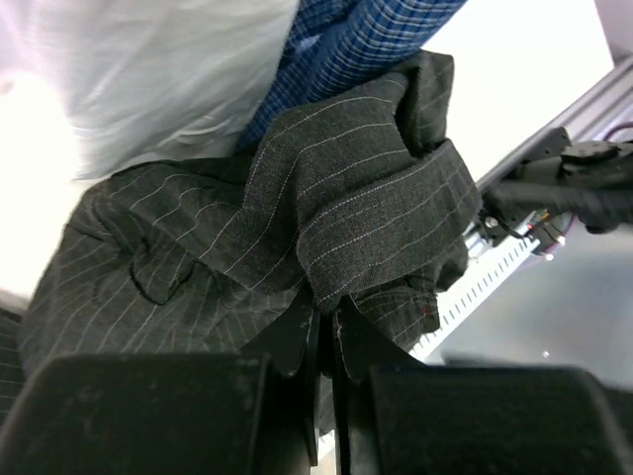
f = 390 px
Query: The point at <485, 204> closer than 100 cm to the lens? Write 1 for yes and 0 for no.
Result: 1
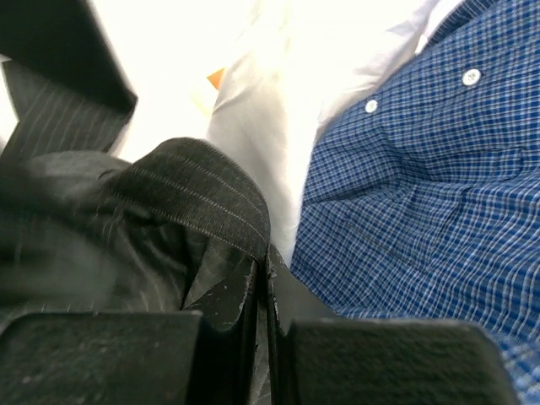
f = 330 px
Query: The point at <431, 71> closer than 10 cm to the lens? Write 1 for yes and 0 for no.
Result: 0
